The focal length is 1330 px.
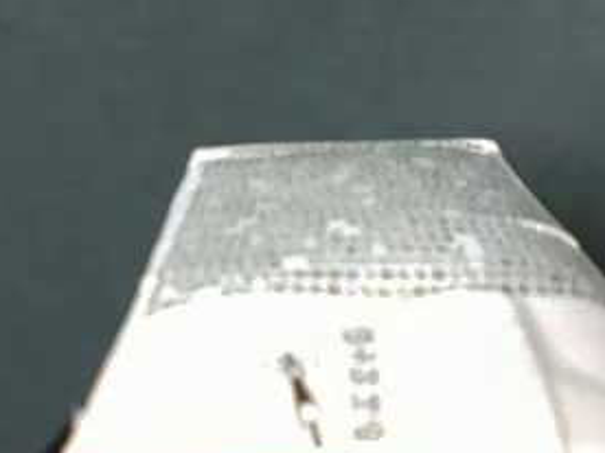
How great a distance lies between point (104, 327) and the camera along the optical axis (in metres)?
0.322

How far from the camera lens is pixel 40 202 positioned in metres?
0.316

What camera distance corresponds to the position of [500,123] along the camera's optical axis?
1.083ft

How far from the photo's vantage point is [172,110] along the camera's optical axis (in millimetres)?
317

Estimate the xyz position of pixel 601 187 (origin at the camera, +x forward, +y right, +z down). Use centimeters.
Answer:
(33.6, 7.5, -1.0)

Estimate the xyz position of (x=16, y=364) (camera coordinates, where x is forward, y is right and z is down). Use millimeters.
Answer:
(320, -68, 33)

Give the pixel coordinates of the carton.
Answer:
[402, 399]

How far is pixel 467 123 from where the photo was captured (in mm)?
329

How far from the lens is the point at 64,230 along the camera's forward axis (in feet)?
1.042

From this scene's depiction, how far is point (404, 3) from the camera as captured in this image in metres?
0.322

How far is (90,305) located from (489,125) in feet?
0.351

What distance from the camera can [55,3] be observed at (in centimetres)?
31.0

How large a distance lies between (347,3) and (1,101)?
0.086 metres

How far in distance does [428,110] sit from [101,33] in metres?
0.082
